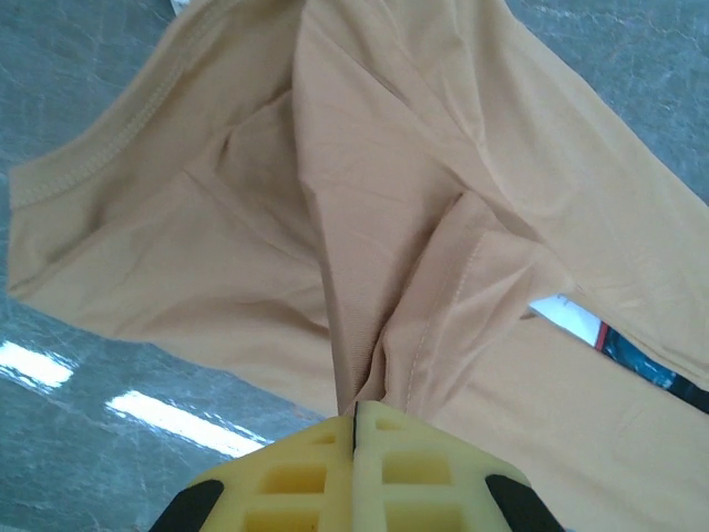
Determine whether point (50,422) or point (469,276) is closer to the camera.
Point (50,422), by the look of it.
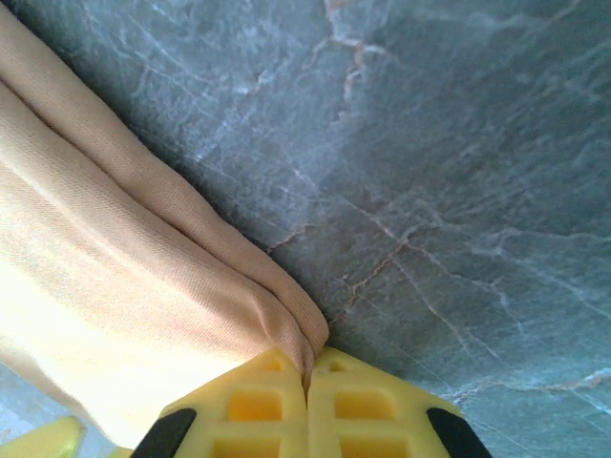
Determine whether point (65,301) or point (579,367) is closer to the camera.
Point (579,367), by the look of it.
